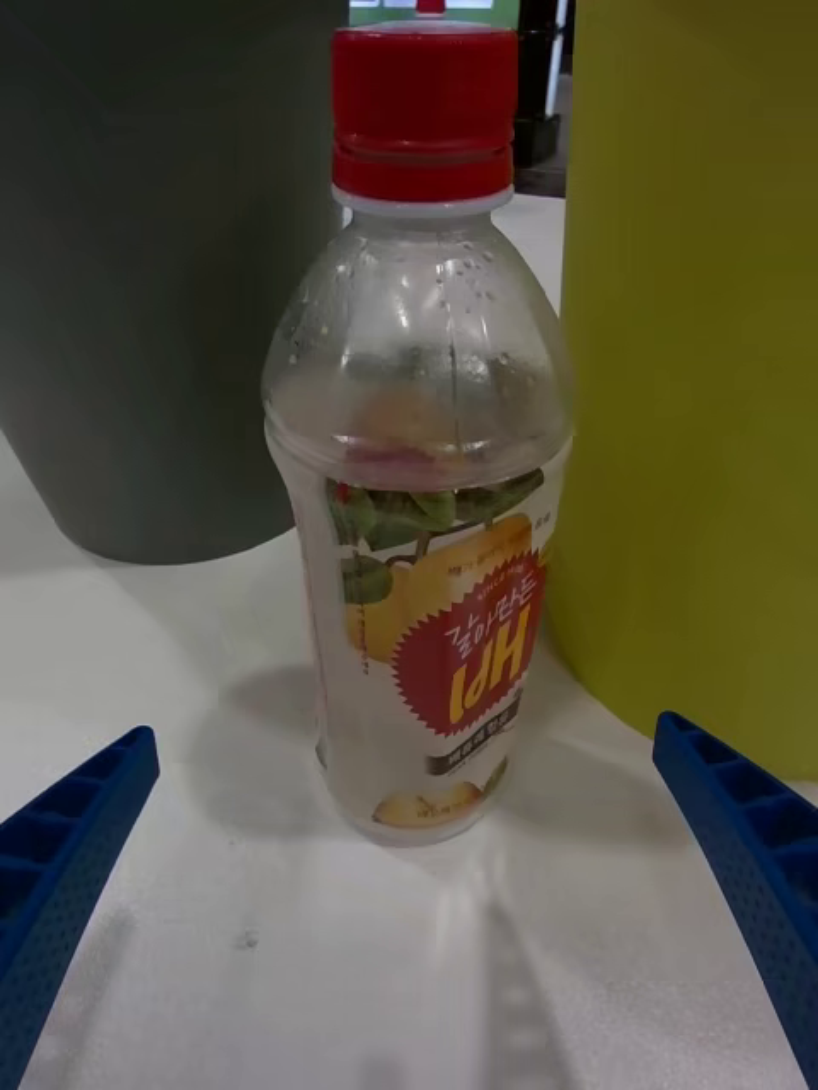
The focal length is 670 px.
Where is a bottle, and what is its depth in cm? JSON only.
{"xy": [418, 406], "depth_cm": 11.9}
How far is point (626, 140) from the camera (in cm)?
14.7
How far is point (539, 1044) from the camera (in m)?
0.173
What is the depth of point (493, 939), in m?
0.193
